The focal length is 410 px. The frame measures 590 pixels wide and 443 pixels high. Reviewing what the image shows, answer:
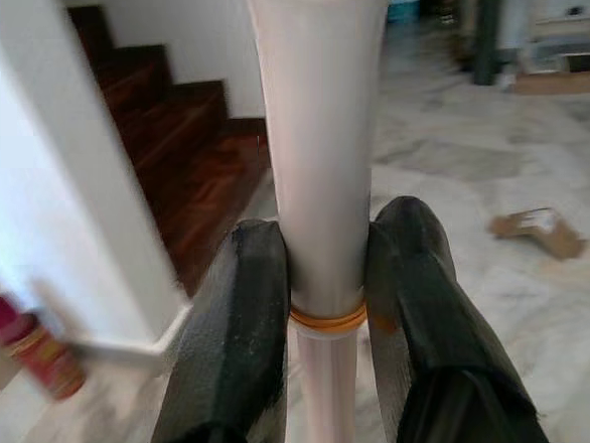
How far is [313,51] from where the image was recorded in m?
0.06

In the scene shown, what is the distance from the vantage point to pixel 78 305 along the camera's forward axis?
0.92 m

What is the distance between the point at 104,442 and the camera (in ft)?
2.88

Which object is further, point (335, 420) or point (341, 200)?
point (335, 420)

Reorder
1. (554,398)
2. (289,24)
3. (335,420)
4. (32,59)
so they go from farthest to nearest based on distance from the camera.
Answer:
(554,398), (32,59), (335,420), (289,24)

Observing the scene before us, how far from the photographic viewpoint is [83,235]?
0.77m

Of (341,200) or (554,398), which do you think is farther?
(554,398)

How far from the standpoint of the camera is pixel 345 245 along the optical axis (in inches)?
3.46

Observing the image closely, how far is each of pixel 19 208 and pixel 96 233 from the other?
0.16 meters

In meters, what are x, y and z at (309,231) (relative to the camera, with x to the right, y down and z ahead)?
(0.003, 0.002, 0.083)

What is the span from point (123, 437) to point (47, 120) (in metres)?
0.67

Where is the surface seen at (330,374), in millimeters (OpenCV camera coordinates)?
(11, 46, 124)

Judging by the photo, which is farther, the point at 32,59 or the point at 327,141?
the point at 32,59

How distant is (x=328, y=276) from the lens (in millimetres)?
92

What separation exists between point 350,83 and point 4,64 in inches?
27.13

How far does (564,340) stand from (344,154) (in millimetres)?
1057

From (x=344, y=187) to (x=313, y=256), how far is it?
0.02 meters

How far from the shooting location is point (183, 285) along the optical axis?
1.01 m

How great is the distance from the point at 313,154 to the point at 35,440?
1123mm

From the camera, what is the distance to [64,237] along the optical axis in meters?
0.79

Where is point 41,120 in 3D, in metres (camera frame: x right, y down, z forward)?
(-0.389, -0.155, 0.622)

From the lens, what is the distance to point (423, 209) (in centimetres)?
11.1

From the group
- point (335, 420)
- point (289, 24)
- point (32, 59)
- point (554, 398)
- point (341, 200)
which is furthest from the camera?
point (554, 398)
